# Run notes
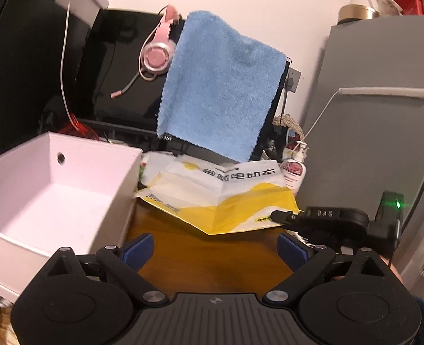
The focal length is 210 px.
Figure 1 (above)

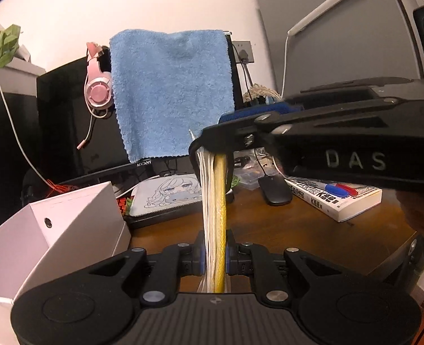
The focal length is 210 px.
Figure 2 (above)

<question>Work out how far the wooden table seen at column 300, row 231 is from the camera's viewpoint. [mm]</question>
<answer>287 millimeters</answer>
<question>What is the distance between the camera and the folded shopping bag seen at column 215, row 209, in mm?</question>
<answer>121 millimeters</answer>
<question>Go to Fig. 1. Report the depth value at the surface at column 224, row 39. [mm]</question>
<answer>475 millimeters</answer>
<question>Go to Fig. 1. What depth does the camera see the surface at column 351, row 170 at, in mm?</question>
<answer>441 millimeters</answer>
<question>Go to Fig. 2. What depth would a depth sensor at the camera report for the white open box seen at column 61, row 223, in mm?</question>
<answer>320 millimeters</answer>
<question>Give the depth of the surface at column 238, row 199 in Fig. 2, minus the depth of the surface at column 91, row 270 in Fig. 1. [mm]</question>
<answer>369 millimeters</answer>
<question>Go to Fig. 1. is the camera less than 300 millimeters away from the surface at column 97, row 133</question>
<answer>no</answer>
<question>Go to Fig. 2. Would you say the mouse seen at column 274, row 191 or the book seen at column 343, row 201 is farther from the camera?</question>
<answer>the mouse</answer>
